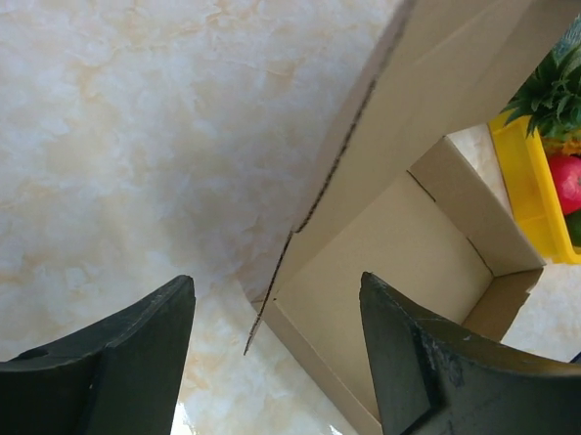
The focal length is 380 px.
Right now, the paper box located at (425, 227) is 34.6 centimetres from the gripper tips.
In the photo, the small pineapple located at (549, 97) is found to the right of the gripper.
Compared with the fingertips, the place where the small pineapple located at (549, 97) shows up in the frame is higher.
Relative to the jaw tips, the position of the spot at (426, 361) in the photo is lower.
